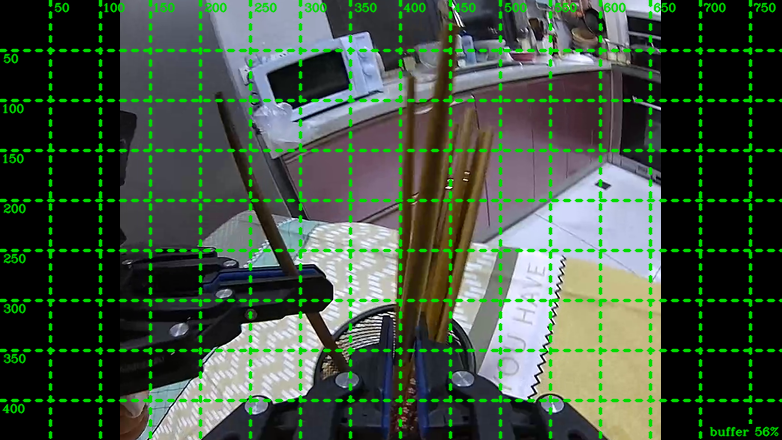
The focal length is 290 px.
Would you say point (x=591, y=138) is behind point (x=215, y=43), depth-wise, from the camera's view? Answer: yes
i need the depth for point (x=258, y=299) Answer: 10.9 cm
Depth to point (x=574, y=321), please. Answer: 21.2 cm
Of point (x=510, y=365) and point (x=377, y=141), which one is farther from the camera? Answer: point (x=377, y=141)
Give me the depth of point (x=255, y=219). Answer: 54.6 cm
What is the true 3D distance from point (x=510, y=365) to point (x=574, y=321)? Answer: 7.4 cm
